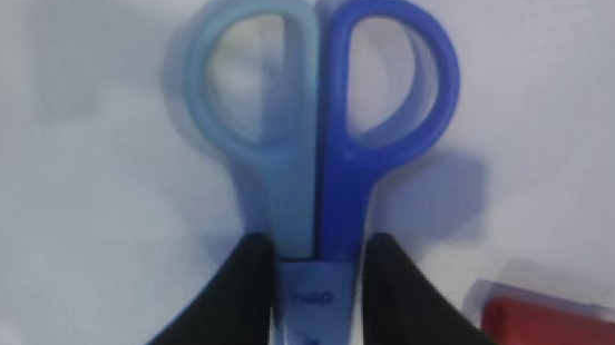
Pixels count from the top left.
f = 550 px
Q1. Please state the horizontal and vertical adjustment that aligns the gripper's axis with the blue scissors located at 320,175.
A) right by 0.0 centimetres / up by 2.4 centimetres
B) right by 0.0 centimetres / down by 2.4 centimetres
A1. A) right by 0.0 centimetres / up by 2.4 centimetres

